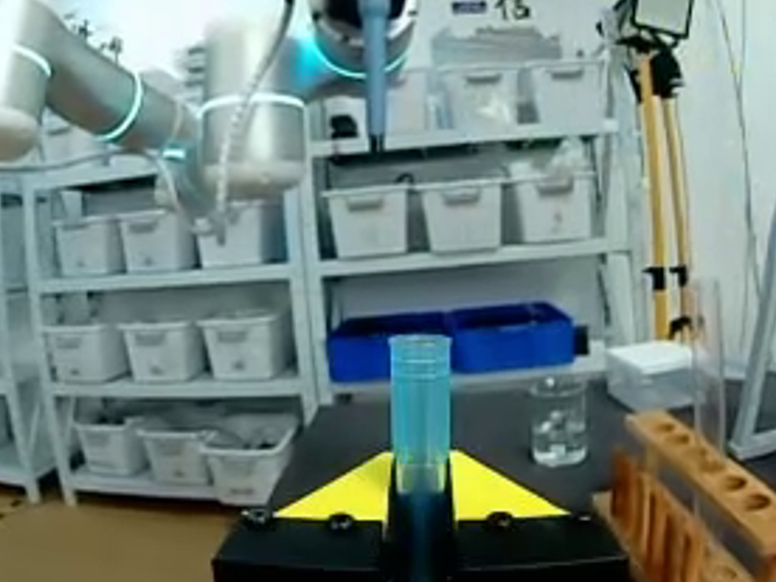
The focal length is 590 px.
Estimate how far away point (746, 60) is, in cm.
259.7
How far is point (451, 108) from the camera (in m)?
2.121
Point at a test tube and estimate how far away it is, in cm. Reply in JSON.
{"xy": [428, 456], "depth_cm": 10.8}
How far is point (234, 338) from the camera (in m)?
2.069
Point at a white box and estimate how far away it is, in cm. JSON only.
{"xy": [366, 212], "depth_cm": 198.9}
